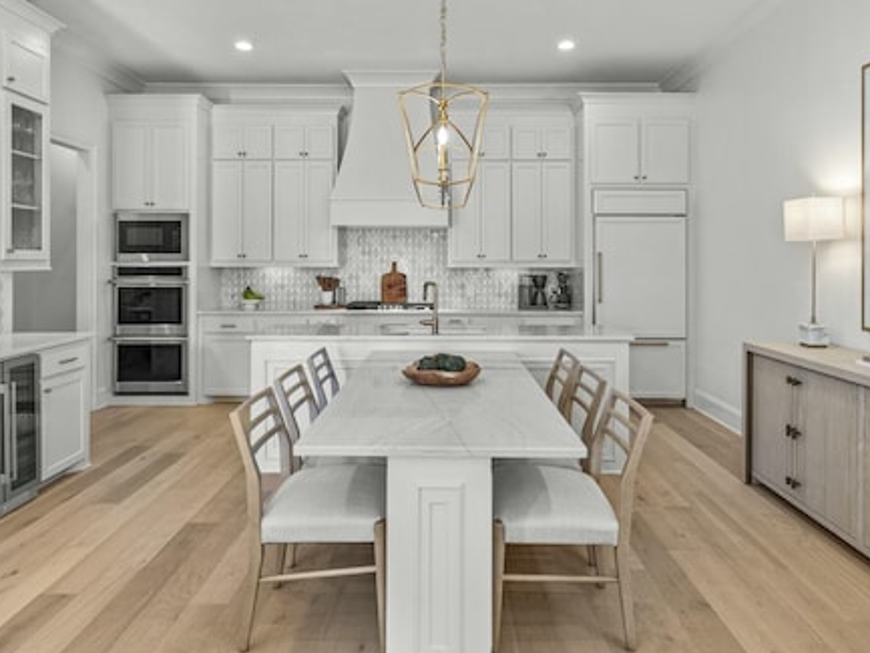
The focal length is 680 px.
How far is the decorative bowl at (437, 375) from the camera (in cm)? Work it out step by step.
Endpoints: (404, 376), (481, 373)
Real span ~ 32.3 cm
Span in pixels = sqrt((481 - 404)**2 + (376 - 373)**2) = 77 px
Distance = focal length * real span / span in pixels = 680 * 32.3 / 77 = 285.2 cm
